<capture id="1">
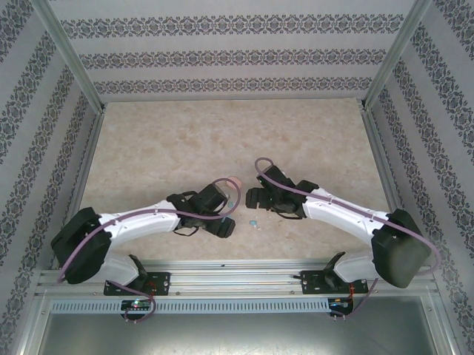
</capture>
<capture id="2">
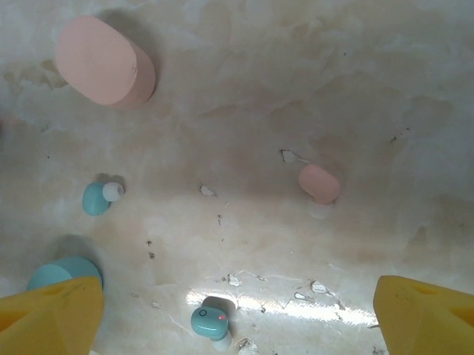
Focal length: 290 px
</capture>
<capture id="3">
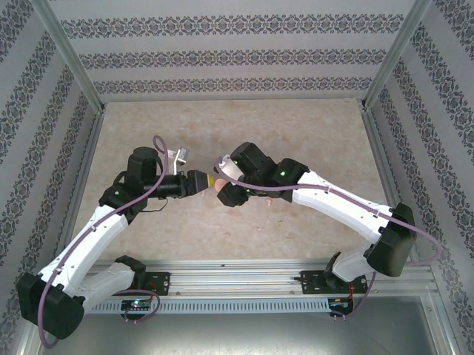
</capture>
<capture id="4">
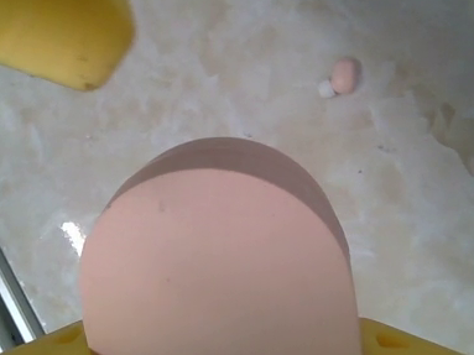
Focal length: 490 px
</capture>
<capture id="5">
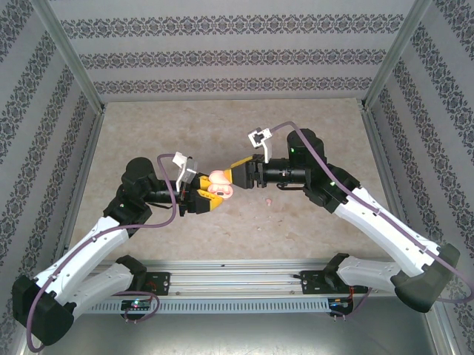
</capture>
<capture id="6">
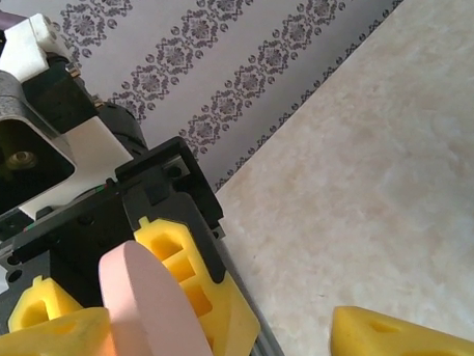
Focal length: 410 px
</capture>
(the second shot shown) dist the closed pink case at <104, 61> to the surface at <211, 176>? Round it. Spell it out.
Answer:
nine centimetres
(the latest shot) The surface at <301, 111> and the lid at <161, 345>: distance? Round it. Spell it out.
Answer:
sixty-five centimetres
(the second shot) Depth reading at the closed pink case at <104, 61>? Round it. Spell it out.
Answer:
sixteen centimetres
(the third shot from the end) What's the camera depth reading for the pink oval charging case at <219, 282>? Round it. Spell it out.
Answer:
seven centimetres
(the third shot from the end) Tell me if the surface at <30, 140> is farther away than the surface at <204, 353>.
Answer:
yep
